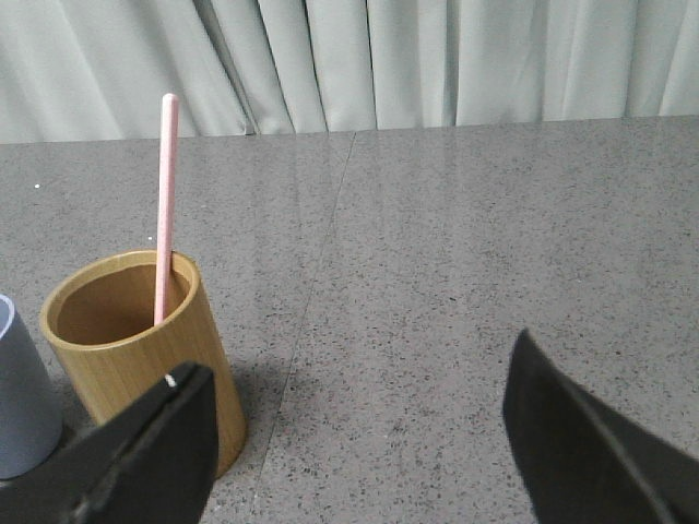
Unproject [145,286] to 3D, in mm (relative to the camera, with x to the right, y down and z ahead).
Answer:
(-122, 23, 328)

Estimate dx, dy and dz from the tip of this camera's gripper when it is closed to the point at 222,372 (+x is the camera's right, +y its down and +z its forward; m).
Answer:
(-0.076, 0.041, 0.202)

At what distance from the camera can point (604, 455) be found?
2.96 inches

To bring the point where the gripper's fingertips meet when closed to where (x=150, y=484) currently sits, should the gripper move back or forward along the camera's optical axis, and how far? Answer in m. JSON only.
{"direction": "back", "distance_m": 0.033}

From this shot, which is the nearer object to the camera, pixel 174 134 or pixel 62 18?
pixel 174 134

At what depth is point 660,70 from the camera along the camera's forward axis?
672 mm

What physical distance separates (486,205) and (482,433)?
28.1cm

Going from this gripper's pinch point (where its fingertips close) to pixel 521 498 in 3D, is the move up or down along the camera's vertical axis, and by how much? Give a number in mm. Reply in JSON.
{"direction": "down", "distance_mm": 110}

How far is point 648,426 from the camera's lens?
0.338 metres

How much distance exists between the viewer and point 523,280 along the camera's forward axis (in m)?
0.463

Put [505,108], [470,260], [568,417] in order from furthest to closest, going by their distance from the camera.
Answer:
[505,108] → [470,260] → [568,417]

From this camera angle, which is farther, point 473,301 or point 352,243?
point 352,243

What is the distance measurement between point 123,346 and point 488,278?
313 millimetres

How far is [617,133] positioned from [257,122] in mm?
477

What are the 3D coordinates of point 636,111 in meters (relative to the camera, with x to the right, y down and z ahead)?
(0.377, -0.179, 0.705)

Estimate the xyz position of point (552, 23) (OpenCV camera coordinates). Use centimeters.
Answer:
(25.2, -27.6, 66.3)

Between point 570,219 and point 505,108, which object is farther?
point 505,108

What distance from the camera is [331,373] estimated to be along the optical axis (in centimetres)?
39.9

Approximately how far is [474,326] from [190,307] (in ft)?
0.766

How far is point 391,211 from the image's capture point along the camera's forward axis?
22.69 inches

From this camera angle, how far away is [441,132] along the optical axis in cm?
72.6

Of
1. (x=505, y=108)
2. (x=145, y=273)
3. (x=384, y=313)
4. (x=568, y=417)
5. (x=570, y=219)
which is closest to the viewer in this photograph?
(x=568, y=417)

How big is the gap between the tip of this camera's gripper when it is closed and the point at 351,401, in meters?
0.270

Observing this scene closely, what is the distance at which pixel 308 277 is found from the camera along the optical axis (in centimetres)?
49.7

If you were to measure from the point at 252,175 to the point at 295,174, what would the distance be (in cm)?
5.5

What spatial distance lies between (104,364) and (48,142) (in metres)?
0.701

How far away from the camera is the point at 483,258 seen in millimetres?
493
